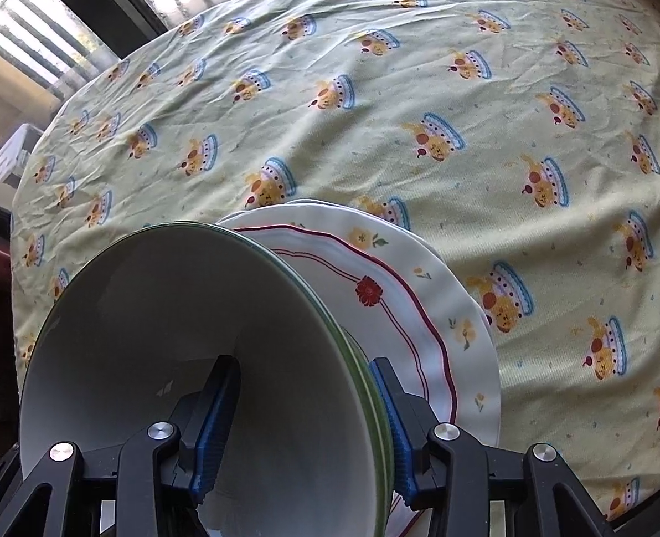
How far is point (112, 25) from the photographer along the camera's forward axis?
1.229 feet

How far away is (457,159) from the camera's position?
20.7 cm

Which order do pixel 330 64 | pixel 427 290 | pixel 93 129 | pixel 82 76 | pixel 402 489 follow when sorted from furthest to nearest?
1. pixel 82 76
2. pixel 93 129
3. pixel 330 64
4. pixel 427 290
5. pixel 402 489

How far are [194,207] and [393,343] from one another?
0.578ft

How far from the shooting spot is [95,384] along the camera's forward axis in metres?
0.103

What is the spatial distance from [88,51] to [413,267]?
2458 mm

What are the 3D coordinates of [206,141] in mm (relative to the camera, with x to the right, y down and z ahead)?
(-101, -107, 258)

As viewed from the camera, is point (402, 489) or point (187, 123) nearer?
point (402, 489)

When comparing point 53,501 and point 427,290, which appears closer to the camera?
point 53,501

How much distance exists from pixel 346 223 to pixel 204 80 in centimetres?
23.4

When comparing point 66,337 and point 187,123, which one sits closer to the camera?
point 66,337

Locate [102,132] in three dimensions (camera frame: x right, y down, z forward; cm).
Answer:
(-25.5, -16.0, 30.4)

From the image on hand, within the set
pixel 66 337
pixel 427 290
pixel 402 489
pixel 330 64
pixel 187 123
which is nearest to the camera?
pixel 402 489

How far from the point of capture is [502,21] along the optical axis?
232 mm

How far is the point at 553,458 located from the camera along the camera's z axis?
6.2 cm

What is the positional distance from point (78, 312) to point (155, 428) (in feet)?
0.193

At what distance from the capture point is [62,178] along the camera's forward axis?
30.1cm

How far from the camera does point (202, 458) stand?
0.064 meters

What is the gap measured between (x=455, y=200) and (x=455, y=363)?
4.15 inches

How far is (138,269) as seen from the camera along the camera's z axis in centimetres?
9.5

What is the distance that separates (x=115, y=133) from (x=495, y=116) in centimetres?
36.0

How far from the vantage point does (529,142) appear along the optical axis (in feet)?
0.654

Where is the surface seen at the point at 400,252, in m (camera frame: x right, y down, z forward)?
(0.032, -0.007, 0.155)
